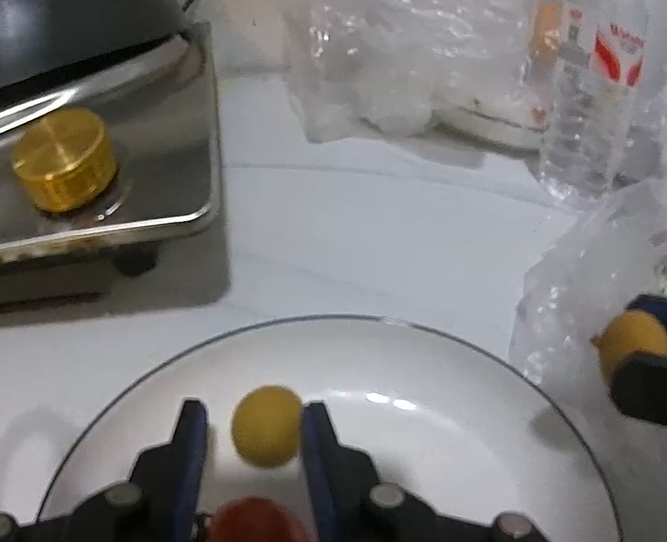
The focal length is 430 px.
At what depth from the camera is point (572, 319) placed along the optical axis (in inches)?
7.10

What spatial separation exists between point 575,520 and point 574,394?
6.2cm

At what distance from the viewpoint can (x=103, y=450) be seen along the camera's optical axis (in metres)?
0.107

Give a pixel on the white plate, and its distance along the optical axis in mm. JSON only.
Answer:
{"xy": [462, 428], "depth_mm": 142}

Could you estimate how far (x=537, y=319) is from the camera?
19.0cm

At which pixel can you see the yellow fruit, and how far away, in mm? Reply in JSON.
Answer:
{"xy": [266, 425], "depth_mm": 114}

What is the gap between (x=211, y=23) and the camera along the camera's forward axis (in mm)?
466

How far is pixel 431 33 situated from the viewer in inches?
9.68

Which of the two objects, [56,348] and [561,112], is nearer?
[56,348]

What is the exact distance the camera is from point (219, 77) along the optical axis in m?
0.493

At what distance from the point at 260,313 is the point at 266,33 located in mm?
445

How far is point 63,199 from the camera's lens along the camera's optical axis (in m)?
0.129

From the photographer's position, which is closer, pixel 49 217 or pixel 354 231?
pixel 49 217

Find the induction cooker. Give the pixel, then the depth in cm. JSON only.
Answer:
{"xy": [86, 222], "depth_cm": 13.6}

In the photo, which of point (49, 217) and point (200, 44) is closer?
point (49, 217)

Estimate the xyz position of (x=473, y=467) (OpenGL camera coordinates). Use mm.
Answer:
(53, -67, -135)

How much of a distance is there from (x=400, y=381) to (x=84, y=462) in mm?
109

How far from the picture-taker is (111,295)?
0.644 feet

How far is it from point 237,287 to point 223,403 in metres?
0.082

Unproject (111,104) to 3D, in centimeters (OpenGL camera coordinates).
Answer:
(-11.6, 9.4, -19.8)
